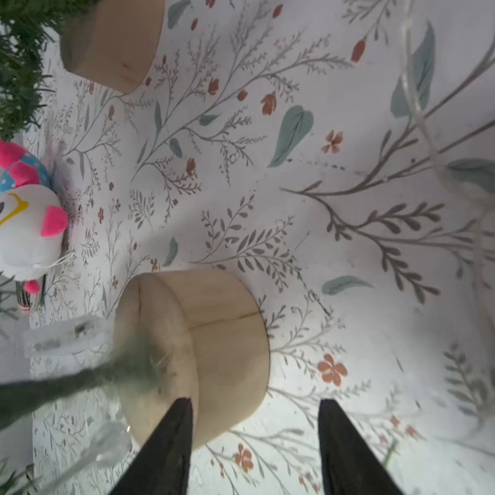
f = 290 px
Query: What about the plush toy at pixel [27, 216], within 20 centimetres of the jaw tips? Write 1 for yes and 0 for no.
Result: 0
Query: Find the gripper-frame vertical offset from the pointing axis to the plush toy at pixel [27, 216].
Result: 3.5 centimetres down
